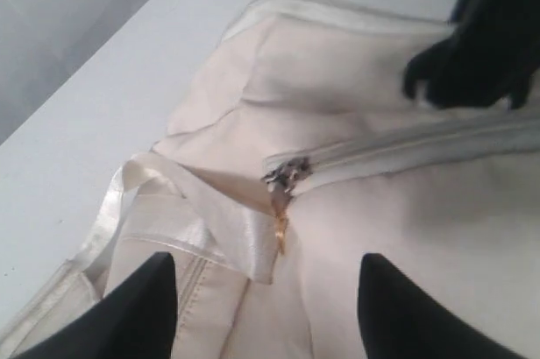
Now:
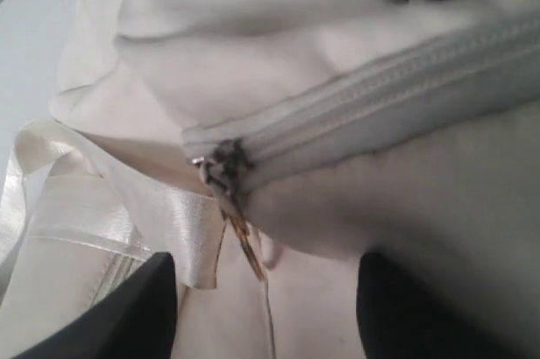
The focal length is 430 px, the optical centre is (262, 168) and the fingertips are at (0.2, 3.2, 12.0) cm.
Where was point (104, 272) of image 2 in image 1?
[186, 268]
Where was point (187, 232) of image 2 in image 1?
[254, 240]
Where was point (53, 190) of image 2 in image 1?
[144, 204]
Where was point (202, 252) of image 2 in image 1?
[264, 255]
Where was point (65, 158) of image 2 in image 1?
[151, 182]
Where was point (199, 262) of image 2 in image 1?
[261, 262]
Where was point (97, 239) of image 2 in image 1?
[180, 243]
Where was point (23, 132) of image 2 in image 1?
[130, 161]
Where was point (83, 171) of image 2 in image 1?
[167, 192]
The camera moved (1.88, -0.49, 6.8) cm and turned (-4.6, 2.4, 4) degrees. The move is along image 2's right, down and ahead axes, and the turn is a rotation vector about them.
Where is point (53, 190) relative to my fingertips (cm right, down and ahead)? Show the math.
Same point in image 1: (144, 204)
Lens distortion: small
Corrected for the turn = (144, 204) rotated by (4.6, -2.4, -4) degrees = (127, 178)
Parallax in x = 127 - 53 = 74 px
Pixels from centre = 127 - 262 = -135 px
Depth = (focal length · move right - pixels from centre · move ahead) / parallax = (430 · 1.88 - (-135) · 6.8) / 74 = (808.4 - (-918)) / 74 = 1726.4 / 74 = 23.3 cm
Right of the camera ≈ -11.2 cm
Down from the camera ≈ 1.2 cm
From the fingertips = (right, down, depth) - fingertips = (-11.2, 1.2, 23.3) - (0.2, 3.2, 12.0) = (-11.4, -2.0, 11.3) cm
If I closed now, would that point be between the fingertips? no
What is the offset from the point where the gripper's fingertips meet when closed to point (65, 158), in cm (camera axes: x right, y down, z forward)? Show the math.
Same point in image 1: (151, 182)
Lens distortion: small
Corrected for the turn = (151, 182) rotated by (4.6, -2.4, -4) degrees = (132, 156)
Parallax in x = 132 - 65 = 67 px
Pixels from centre = 132 - 262 = -130 px
Depth = (focal length · move right - pixels from centre · move ahead) / parallax = (430 · 1.88 - (-130) · 6.8) / 67 = (808.4 - (-884)) / 67 = 1692.4 / 67 = 25.3 cm
Right of the camera = (x - centre x) · depth / focal length = (65 - 262) · 25.3 / 430 = -11.6 cm
Down from the camera = (y - centre y) · depth / focal length = (158 - 168) · 25.3 / 430 = -0.6 cm
From the fingertips = (right, down, depth) - fingertips = (-11.6, -0.6, 25.3) - (0.2, 3.2, 12.0) = (-11.8, -3.8, 13.3) cm
If I closed now, would that point be between the fingertips? no
